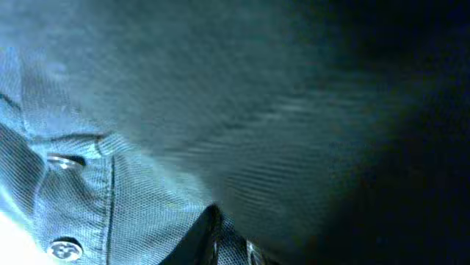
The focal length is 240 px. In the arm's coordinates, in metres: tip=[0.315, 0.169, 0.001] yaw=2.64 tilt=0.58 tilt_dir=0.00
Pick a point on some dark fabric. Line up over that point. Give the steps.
Dark fabric: pixel (257, 110)
Where the gripper would land: (232, 219)
Gap right in the image ≈ -0.003 m
Gap up in the image ≈ 0.037 m
Image right, in the arm's axes = (cos(yaw), sin(yaw)) = (cos(2.64), sin(2.64)) = (-0.877, 0.481)
Image up, in the arm's axes = (-sin(yaw), cos(yaw)) = (-0.481, -0.877)
Move = gap right × image right + gap up × image up = -0.003 × (-0.877, 0.481) + 0.037 × (-0.481, -0.877) = (-0.015, -0.034) m
New position = tip + move = (0.315, 0.169) + (-0.015, -0.034) = (0.300, 0.135) m
Distance to move = √((-0.015)² + (-0.034)²) = 0.037 m
Lined up to begin with (within 0.02 m)? 0.037 ≥ 0.02, so no
